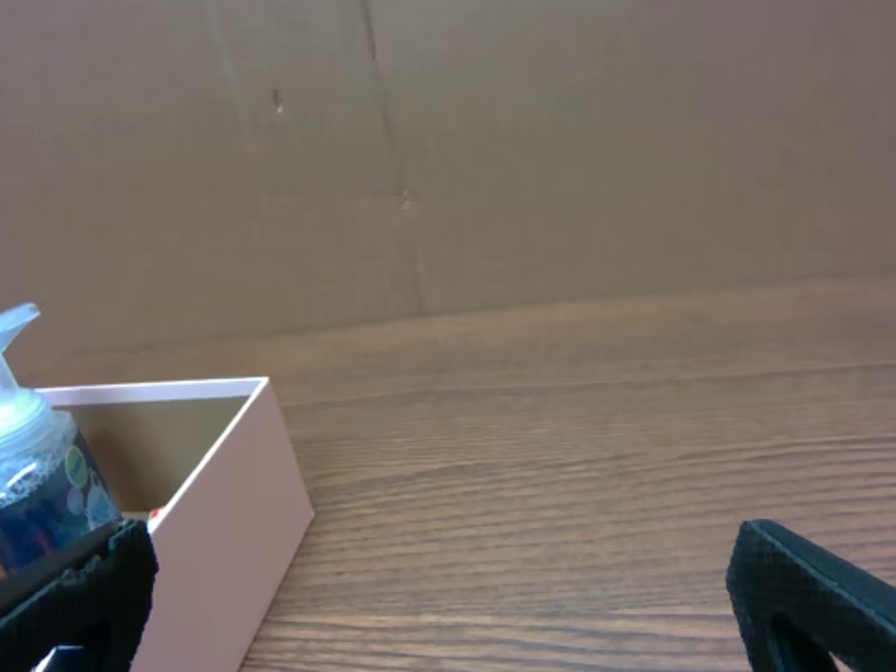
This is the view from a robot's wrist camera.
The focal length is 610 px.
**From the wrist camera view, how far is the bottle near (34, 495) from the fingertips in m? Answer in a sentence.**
The straight-line distance between the gripper tips and the bottle is 0.291 m.

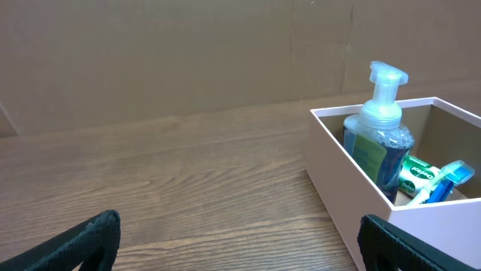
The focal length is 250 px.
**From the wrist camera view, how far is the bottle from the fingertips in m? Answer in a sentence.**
The straight-line distance between the gripper tips and the bottle is 0.234 m.

